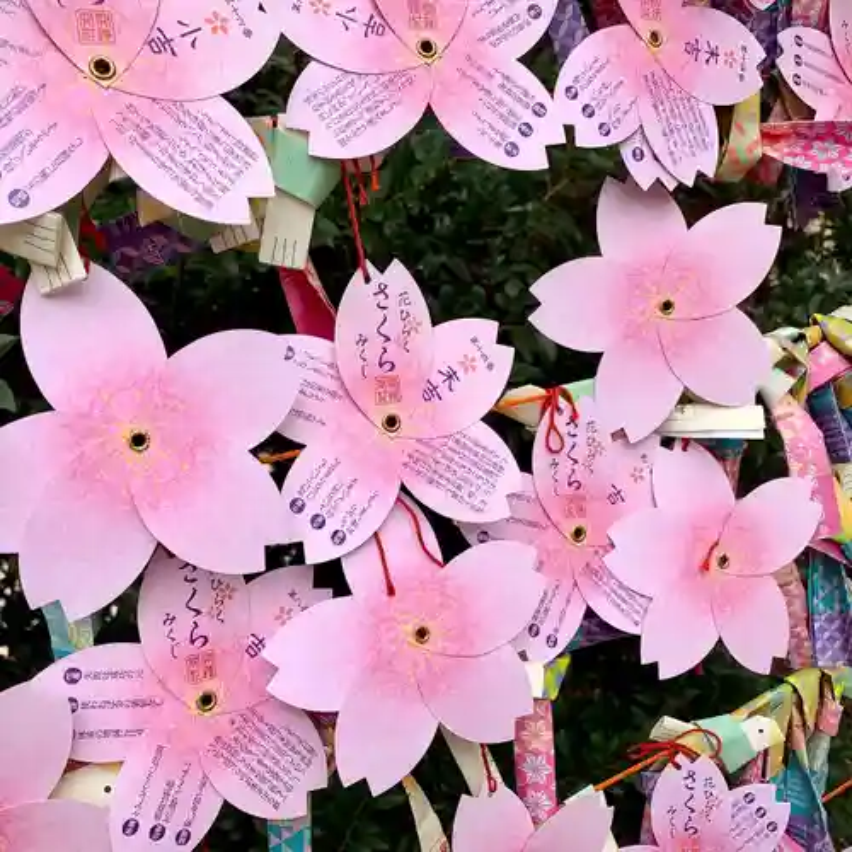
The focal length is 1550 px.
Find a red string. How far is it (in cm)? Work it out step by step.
Location: (355, 220)
Edges: (343, 161), (367, 282)
Size in the image = √((367 − 343)² + (282 − 161)²) = 123 px
True size ≈ 4.7 cm
Depth = focal length × true size / size in the image = 1550 × 4.7 / 123 = 59.2 cm
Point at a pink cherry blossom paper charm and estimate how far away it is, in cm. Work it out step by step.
Location: (394, 418)
Edges: (333, 558), (425, 302)
Size in the image = √((425 − 333)² + (558 − 302)²) = 272 px
True size ≈ 10.5 cm
Depth = focal length × true size / size in the image = 1550 × 10.5 / 272 = 59.8 cm
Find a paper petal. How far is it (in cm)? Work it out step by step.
Location: (201, 155)
Edges: (96, 108), (271, 195)
Size in the image = √((271 − 96)² + (195 − 108)²) = 195 px
True size ≈ 7.0 cm
Depth = focal length × true size / size in the image = 1550 × 7.0 / 195 = 55.6 cm
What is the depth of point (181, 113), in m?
0.554
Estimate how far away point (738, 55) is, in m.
0.663
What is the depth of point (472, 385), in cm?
61.0
